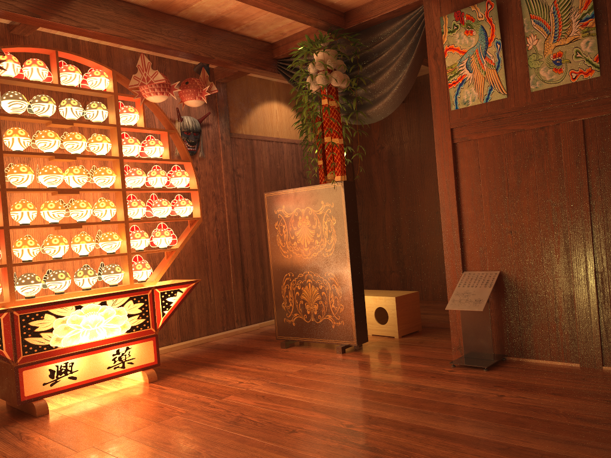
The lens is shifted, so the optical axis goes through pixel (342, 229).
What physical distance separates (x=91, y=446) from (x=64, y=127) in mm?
2031

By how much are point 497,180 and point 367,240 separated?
330 cm

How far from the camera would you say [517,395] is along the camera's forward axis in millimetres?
2659

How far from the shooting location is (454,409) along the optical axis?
2532 millimetres

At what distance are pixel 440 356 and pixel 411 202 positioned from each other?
9.16 ft

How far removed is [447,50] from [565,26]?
74 cm

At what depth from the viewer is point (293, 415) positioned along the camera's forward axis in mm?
2626

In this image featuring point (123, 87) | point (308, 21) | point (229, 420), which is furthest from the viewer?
point (123, 87)

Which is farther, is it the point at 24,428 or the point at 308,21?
the point at 308,21

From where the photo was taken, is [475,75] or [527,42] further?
[475,75]

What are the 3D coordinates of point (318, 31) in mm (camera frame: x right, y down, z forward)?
(-171, -1438, 3845)

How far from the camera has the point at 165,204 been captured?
3.84m

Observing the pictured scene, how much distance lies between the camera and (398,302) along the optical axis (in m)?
4.21

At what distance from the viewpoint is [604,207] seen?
292cm

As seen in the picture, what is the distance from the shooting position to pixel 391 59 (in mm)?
3856

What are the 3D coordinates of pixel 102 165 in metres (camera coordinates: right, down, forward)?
(-1.89, -0.50, 4.15)

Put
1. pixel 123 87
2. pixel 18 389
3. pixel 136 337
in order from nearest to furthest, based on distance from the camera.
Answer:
1. pixel 18 389
2. pixel 136 337
3. pixel 123 87

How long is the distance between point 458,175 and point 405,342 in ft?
4.49

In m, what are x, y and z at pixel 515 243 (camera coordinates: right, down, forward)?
(1.07, 0.09, 3.26)

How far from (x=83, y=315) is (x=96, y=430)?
2.76ft

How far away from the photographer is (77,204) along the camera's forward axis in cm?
338

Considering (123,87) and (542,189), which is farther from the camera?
(123,87)

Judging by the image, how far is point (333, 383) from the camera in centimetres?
312
